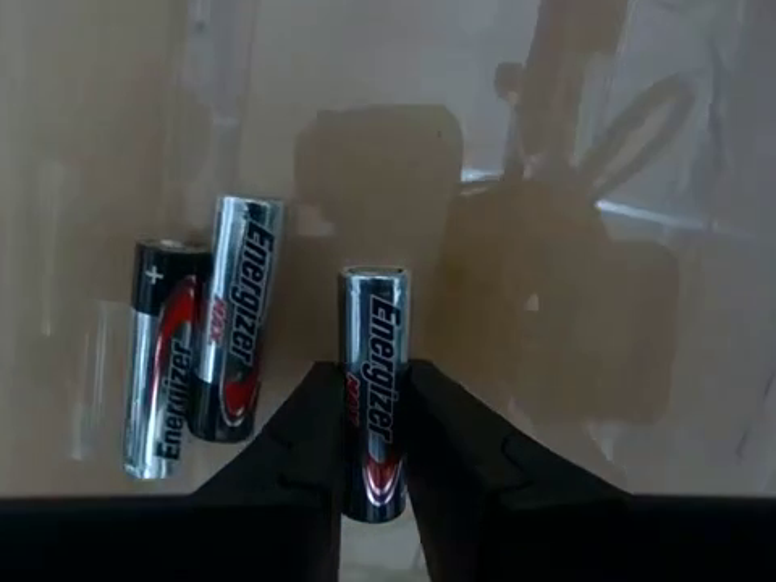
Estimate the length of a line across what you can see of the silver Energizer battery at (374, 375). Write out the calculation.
Actual size ≈ 4.5 cm
Endpoints: (374, 267), (374, 522)
Apparent size = 522 − 267 = 255 px
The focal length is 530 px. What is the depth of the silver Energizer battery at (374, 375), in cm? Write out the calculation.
Distance from the camera = focal length × actual size / apparent size = 530 × 4.5 / 255 = 9.4 cm
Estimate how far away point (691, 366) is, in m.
0.122
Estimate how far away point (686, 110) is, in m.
0.108
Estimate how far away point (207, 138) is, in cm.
10.8
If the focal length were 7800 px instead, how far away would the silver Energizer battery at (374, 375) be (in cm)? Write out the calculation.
Distance from the camera = focal length × actual size / apparent size = 7800 × 4.5 / 255 = 137.6 cm
